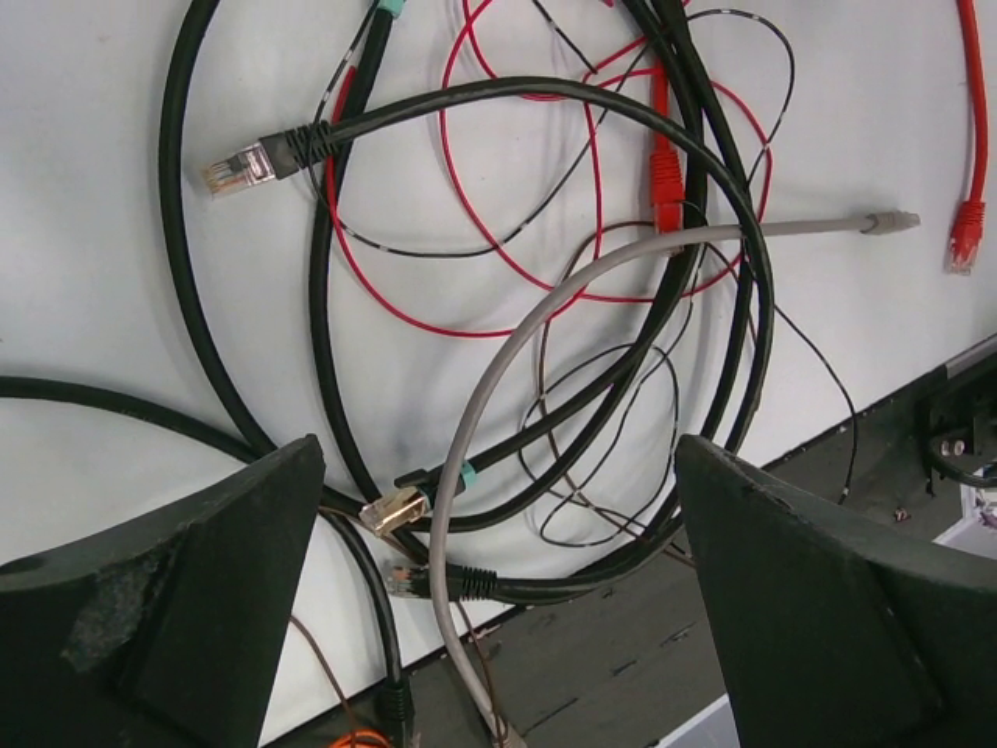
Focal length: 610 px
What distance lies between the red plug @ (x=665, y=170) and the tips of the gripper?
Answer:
0.167 m
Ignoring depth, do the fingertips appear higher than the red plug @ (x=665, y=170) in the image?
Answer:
no
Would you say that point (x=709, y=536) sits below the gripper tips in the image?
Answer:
yes
